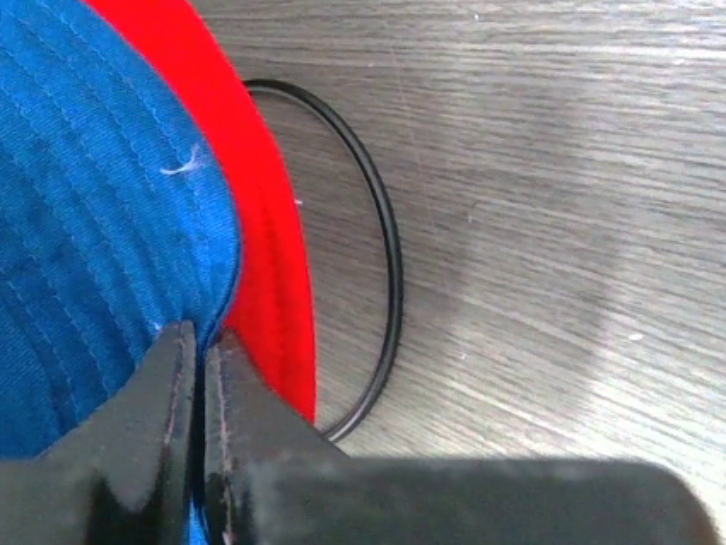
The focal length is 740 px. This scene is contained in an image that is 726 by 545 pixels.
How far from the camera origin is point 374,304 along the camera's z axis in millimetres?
249

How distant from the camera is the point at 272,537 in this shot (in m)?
0.034

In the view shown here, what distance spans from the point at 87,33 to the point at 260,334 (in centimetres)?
6.4

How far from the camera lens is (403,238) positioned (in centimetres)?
23.8

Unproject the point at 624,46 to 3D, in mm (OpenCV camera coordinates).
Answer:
(60, -54, 188)

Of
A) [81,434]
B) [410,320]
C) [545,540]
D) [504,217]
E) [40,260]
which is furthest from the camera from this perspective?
[410,320]

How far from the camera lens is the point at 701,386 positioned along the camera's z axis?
186mm

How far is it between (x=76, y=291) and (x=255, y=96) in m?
0.173

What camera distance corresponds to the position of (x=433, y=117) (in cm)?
22.6

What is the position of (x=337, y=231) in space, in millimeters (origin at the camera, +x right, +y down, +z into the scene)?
(-10, -14, 258)

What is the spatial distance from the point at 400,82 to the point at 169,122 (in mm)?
118

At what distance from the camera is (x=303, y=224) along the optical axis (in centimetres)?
26.8

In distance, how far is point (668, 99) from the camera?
18.3 cm

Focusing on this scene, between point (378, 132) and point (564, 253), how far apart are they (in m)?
0.071

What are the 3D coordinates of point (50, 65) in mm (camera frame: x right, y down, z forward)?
(-55, -37, 122)

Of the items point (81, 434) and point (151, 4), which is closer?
point (81, 434)

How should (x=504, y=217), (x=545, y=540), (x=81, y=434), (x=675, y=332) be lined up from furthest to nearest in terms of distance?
(x=504, y=217) → (x=675, y=332) → (x=81, y=434) → (x=545, y=540)

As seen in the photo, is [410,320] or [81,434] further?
[410,320]

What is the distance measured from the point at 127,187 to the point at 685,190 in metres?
0.127

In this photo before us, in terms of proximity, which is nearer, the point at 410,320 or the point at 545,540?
the point at 545,540

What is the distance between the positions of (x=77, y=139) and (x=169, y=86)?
0.019 metres

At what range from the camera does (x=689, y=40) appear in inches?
7.02

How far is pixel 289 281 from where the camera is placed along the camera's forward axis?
143mm
